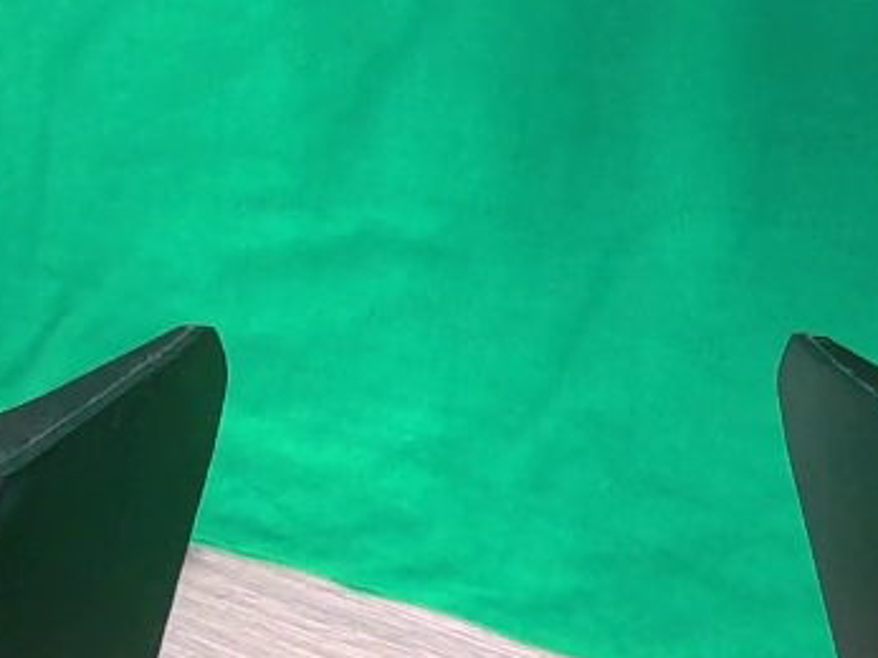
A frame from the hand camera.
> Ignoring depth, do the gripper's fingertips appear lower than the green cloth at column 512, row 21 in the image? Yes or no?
Yes
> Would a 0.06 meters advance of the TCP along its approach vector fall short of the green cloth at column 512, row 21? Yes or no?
Yes
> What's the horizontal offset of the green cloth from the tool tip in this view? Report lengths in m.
0.002 meters to the right
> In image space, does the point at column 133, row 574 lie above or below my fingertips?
Below
